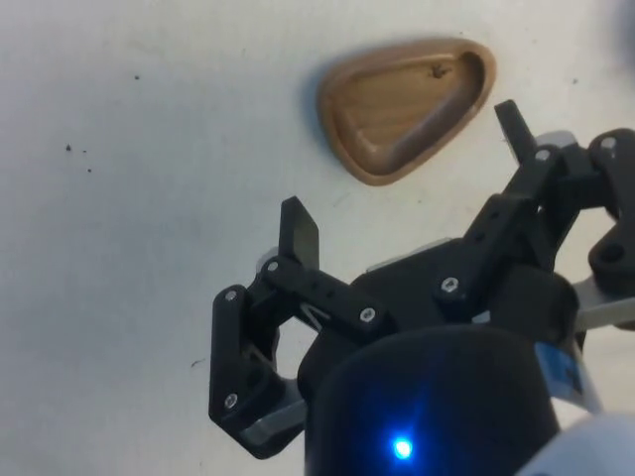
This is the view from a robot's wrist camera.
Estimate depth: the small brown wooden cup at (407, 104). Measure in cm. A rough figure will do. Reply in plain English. Looking through the camera, the small brown wooden cup at (407, 104) is about 34cm away.
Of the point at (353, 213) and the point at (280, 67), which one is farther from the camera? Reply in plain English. Comparing the point at (353, 213) and the point at (280, 67), the more distant object is the point at (353, 213).
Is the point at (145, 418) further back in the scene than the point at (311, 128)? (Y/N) Y
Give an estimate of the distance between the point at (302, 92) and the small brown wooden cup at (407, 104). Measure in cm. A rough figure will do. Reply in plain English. As the crow flies, the point at (302, 92) to the small brown wooden cup at (407, 104) is 6cm.
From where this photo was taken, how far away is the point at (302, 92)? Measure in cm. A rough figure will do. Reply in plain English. The photo places the point at (302, 92) at a depth of 34cm.
